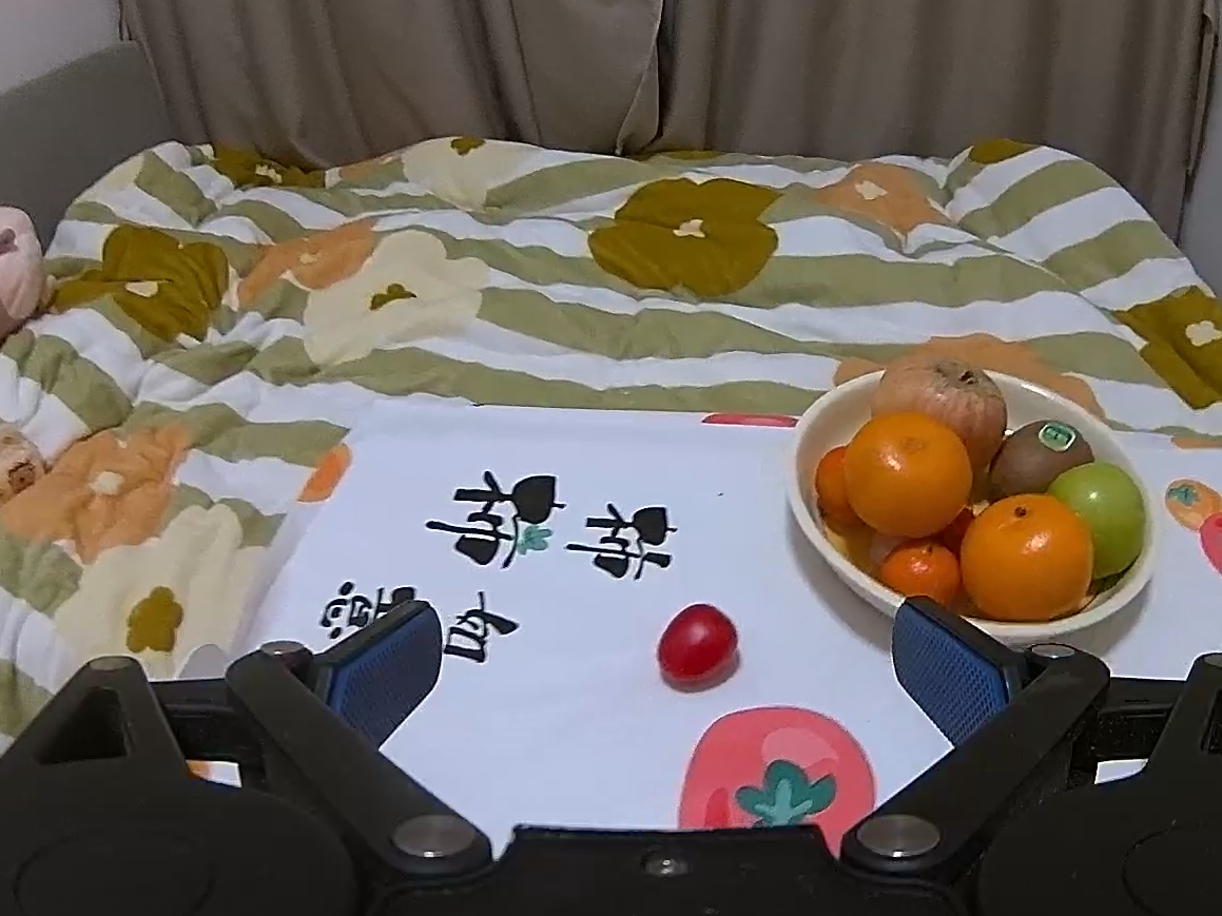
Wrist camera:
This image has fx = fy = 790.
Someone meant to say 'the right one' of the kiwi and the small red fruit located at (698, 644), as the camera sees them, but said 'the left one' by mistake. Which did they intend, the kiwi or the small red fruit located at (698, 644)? The kiwi
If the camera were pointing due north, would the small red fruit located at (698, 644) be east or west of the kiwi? West
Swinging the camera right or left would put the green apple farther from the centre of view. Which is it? Left
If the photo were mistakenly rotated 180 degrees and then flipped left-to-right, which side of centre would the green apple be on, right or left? Right
